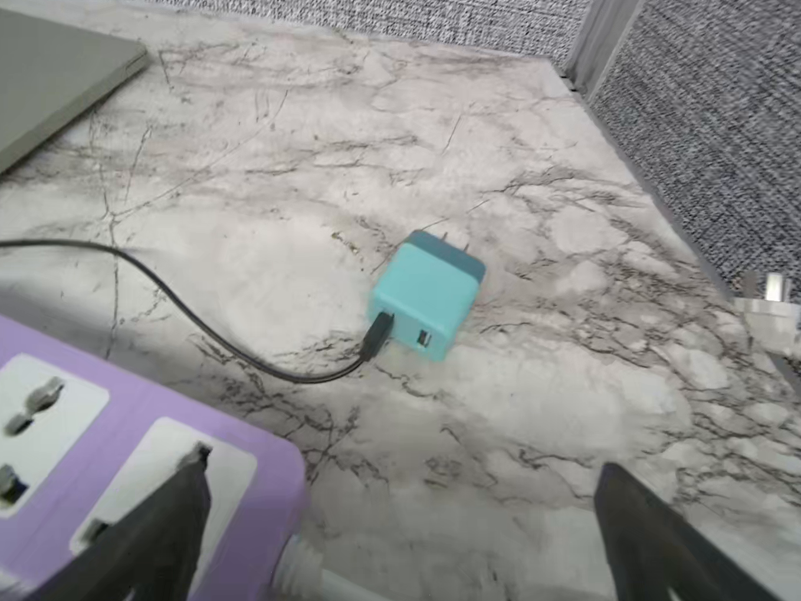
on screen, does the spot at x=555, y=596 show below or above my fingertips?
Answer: below
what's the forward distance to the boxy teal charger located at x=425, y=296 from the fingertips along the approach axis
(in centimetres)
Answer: 8.9
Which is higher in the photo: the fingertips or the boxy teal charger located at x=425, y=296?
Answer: the boxy teal charger located at x=425, y=296
